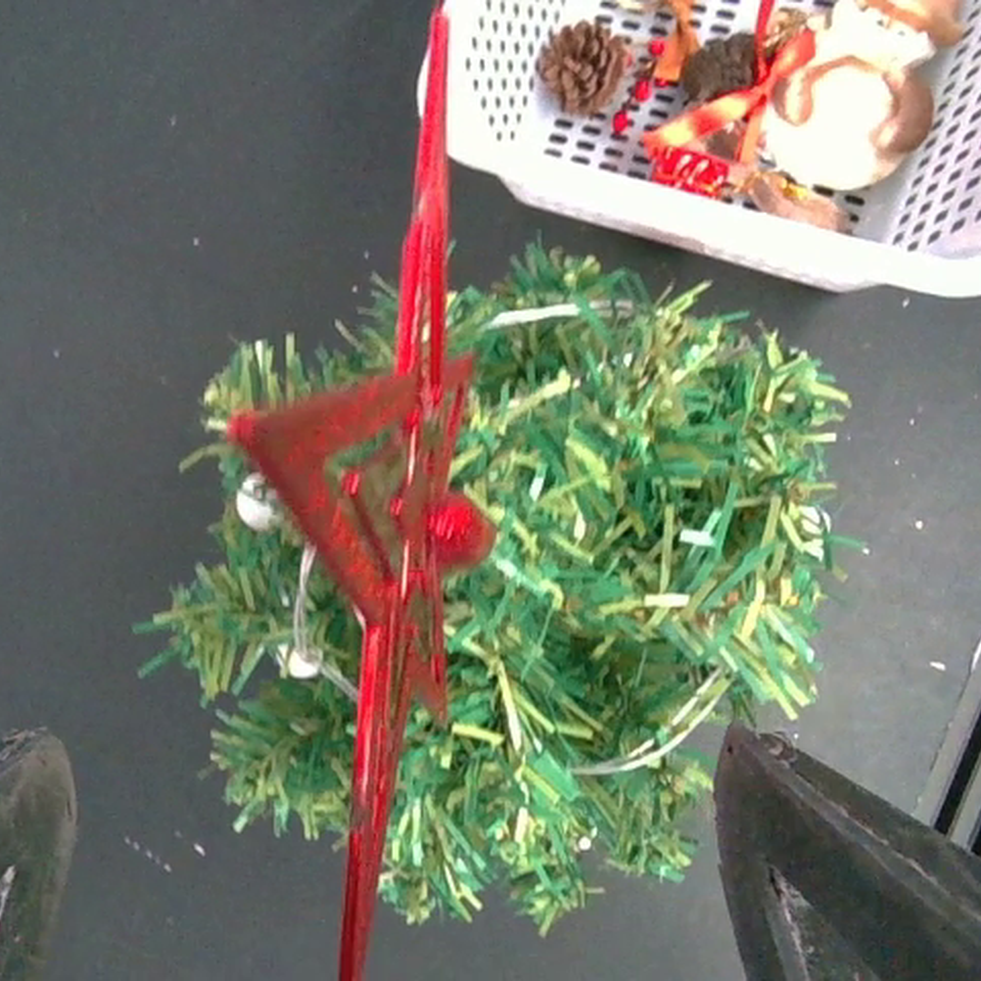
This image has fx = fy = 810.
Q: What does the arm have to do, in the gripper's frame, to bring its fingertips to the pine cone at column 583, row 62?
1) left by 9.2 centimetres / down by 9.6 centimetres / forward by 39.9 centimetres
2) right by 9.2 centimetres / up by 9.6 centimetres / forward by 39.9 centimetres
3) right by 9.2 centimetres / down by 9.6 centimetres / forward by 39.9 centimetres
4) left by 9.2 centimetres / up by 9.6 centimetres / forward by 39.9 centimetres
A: 2) right by 9.2 centimetres / up by 9.6 centimetres / forward by 39.9 centimetres
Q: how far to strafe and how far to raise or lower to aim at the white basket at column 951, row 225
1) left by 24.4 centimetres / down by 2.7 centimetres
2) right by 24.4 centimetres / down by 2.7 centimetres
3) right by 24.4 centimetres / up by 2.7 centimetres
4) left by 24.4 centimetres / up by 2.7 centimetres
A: 3) right by 24.4 centimetres / up by 2.7 centimetres
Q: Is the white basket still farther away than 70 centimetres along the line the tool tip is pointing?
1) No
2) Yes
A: 1) No
